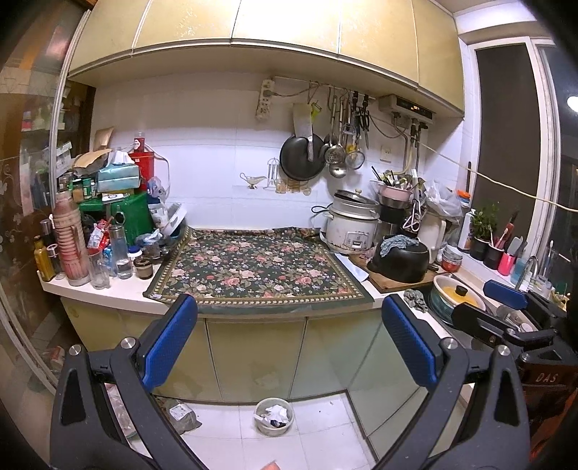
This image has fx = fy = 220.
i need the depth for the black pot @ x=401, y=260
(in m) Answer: 0.768 m
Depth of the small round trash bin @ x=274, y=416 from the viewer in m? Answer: 0.776 m
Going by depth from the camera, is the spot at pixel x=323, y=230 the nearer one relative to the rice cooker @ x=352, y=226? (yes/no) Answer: no
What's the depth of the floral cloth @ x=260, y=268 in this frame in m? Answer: 0.843 m
